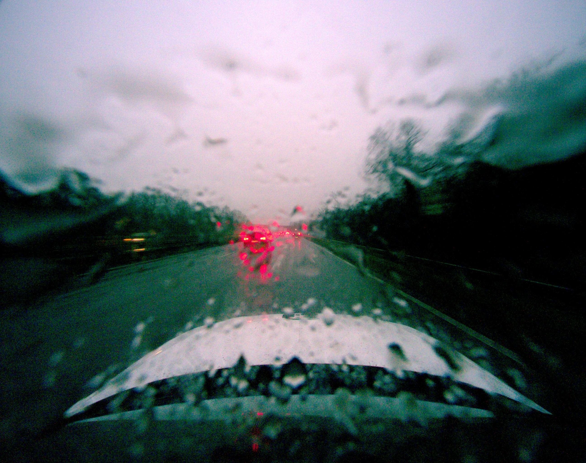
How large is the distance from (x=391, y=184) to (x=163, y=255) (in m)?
15.3

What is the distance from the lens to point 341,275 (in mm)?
7617

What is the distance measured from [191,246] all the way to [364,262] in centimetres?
1728

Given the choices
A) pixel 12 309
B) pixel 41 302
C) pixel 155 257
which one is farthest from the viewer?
pixel 155 257

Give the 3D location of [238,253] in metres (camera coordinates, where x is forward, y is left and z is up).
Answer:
(15.38, 4.08, -1.59)

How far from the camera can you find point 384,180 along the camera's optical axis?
677 cm

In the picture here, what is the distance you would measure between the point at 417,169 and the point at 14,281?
1269cm

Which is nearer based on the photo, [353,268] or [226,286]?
[226,286]

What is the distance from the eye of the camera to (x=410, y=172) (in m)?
6.62

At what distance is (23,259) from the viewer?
803 cm

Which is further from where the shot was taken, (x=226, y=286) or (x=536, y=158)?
(x=536, y=158)

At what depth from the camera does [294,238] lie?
4185 centimetres

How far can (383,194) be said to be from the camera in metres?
6.91

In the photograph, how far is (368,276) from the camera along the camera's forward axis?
7389mm

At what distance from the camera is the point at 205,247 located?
22.5 m

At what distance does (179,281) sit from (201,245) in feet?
57.3

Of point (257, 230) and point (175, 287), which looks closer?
point (175, 287)

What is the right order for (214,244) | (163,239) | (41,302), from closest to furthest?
1. (41,302)
2. (163,239)
3. (214,244)

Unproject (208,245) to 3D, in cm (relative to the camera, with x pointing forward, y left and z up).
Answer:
(2414, 972, -162)

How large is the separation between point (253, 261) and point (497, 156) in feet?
43.5

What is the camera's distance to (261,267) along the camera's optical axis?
15219mm

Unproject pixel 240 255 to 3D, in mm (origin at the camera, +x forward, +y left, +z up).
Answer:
(15267, 3926, -1749)

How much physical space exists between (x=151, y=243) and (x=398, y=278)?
15.7 m
